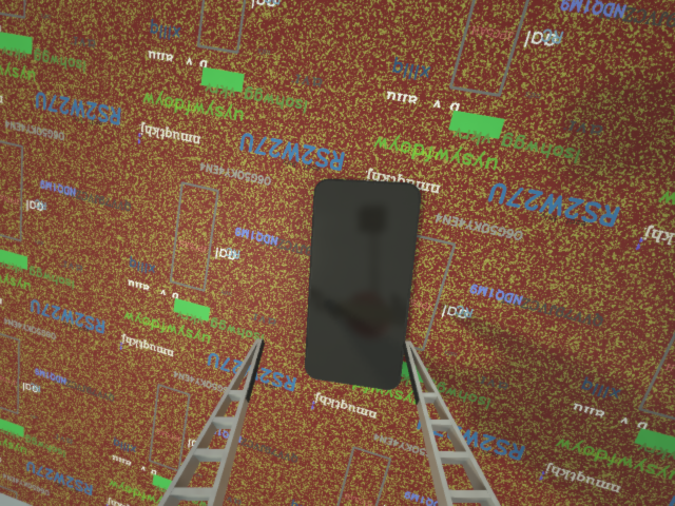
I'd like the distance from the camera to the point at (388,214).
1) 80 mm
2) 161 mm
2) 161 mm
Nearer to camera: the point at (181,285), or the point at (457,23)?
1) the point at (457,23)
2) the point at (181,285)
1) the point at (457,23)
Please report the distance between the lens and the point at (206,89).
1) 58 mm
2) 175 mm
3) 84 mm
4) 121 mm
2) 175 mm
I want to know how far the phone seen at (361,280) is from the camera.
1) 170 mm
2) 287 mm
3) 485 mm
1) 170 mm
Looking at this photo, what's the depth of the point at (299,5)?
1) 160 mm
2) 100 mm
1) 160 mm
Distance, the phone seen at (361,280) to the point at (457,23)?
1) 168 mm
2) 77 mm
1) 168 mm
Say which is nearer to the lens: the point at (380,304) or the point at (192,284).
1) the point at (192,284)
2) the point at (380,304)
2) the point at (380,304)
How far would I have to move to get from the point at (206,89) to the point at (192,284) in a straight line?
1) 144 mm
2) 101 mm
1) 144 mm
